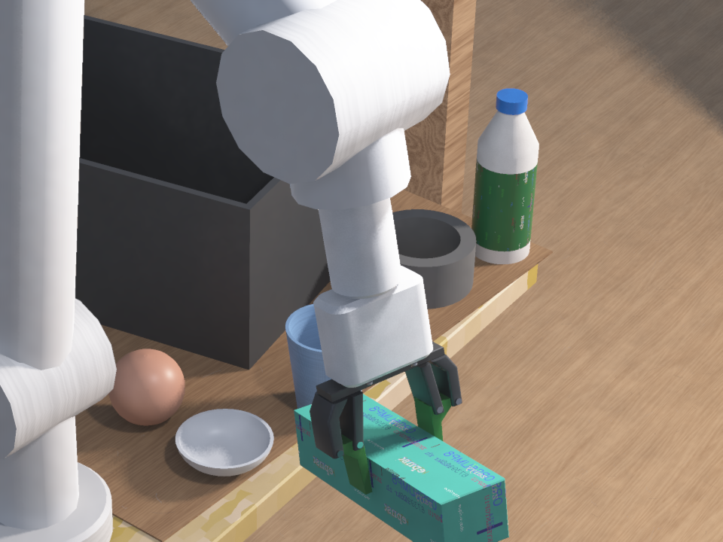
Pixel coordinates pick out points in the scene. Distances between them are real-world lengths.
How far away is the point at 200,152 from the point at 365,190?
90.0 centimetres

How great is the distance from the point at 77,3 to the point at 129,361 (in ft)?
1.530

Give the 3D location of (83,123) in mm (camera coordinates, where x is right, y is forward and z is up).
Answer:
(-290, 2162, 154)

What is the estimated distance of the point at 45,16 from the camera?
1.369 metres

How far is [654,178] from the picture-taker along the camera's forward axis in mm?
3944

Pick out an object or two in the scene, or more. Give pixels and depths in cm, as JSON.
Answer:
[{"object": "bowl", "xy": [224, 441], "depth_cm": 178.3}, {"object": "bottle", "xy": [505, 182], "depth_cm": 199.6}]

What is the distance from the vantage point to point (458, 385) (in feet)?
4.399

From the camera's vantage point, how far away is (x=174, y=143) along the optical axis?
212.2cm

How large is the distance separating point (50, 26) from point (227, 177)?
0.743 meters

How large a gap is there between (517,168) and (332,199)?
0.775 meters

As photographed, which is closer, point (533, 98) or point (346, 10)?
point (346, 10)

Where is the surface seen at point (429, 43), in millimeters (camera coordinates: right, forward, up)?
(41, 1231, 136)

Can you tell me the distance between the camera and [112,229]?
6.133 feet

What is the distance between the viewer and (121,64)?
2101 millimetres

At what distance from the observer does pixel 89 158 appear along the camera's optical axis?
7.157ft

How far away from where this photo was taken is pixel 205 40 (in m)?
4.376

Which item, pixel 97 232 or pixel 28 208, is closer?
pixel 28 208

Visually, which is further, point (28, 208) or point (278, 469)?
point (278, 469)
